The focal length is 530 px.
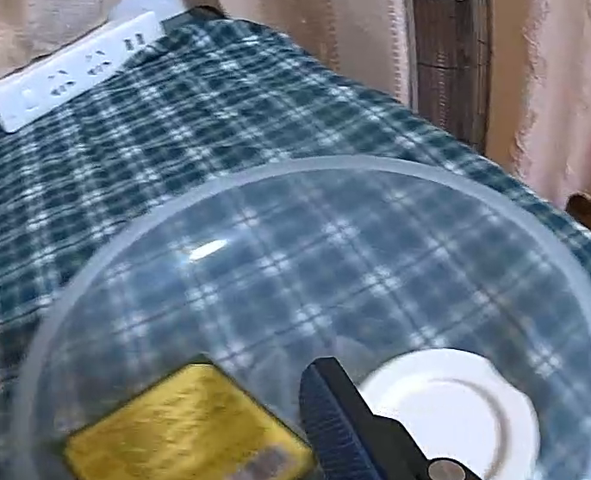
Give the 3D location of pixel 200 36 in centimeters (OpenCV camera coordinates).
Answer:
(-8.6, -19.8, 48.6)

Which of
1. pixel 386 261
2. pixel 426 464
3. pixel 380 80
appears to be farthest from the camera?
pixel 380 80

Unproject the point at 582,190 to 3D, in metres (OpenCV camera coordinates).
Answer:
(0.739, -0.112, 1.197)

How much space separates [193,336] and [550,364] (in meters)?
0.158

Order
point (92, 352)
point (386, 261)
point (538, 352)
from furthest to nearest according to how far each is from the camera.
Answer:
point (386, 261) → point (92, 352) → point (538, 352)

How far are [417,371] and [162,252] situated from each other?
13.6cm

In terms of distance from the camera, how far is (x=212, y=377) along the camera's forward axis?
0.179 metres

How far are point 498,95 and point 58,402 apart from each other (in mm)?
844

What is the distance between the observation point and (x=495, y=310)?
0.735 feet

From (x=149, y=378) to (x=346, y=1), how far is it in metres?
0.451

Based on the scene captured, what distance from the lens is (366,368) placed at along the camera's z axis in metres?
0.211

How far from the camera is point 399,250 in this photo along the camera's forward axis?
0.843 ft

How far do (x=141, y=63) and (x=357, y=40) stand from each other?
0.236 meters

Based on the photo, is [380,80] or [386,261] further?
[380,80]

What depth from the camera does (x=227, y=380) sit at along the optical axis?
0.582 feet

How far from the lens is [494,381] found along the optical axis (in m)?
0.174

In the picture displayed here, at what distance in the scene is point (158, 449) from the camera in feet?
0.505

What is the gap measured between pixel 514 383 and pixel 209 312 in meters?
0.141

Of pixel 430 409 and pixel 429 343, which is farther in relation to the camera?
pixel 429 343

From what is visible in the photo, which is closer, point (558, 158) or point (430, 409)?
point (430, 409)

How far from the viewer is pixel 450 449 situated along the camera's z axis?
16.0cm

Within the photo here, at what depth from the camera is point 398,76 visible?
0.569m

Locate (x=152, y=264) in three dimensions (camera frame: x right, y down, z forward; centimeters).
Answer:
(-6.9, 1.2, 25.0)
